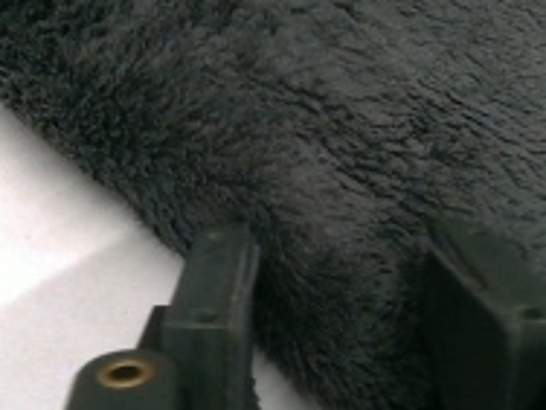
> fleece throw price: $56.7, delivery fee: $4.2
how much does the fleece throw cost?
$56.7
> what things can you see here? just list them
fluffy fabric, gripper fingers, pale surface
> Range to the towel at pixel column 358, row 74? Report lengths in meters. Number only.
0.117
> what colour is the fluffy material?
it's a dark grey, close to black.
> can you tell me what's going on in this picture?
a gripper's two dark fingers are up close to a piece of dark, fuzzy fabric lying on a pale surface.
